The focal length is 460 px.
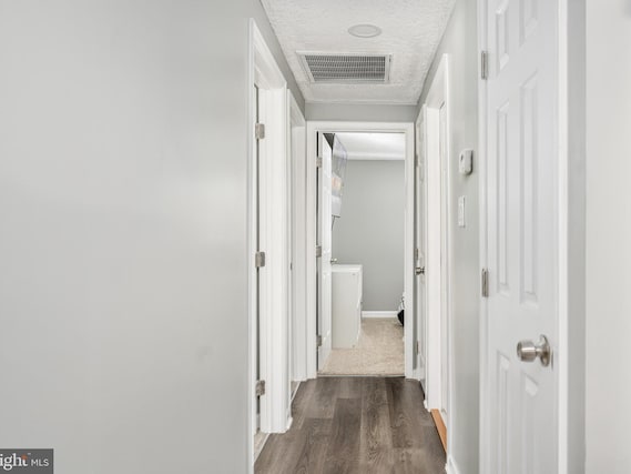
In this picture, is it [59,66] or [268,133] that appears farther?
[268,133]

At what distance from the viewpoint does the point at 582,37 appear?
928mm

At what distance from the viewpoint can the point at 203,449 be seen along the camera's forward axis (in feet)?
4.94

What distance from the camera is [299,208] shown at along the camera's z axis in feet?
12.3

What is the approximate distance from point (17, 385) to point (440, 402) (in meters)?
2.93

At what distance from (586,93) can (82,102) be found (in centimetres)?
99

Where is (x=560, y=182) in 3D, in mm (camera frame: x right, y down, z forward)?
(543, -120, 995)

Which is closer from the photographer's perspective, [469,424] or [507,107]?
[507,107]

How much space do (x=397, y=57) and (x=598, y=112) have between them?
217 cm

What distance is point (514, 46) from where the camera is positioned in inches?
53.1

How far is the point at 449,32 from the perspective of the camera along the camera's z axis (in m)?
2.34

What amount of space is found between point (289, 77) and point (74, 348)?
267cm

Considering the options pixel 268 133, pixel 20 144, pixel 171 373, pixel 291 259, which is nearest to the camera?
pixel 20 144

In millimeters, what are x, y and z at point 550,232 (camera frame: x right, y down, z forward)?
(554, -10, 1058)

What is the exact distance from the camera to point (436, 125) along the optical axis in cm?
324

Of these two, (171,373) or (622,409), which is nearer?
(622,409)

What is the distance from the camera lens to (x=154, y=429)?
3.83 ft

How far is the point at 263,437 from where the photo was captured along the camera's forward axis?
2734mm

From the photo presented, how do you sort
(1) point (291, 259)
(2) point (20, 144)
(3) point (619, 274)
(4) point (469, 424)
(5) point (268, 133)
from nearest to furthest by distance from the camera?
1. (2) point (20, 144)
2. (3) point (619, 274)
3. (4) point (469, 424)
4. (5) point (268, 133)
5. (1) point (291, 259)

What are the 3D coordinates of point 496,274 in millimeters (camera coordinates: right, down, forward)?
(599, 125, 1495)

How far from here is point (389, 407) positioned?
3187 millimetres

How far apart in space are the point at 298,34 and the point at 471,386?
6.76 feet

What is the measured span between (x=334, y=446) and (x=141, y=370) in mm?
1809
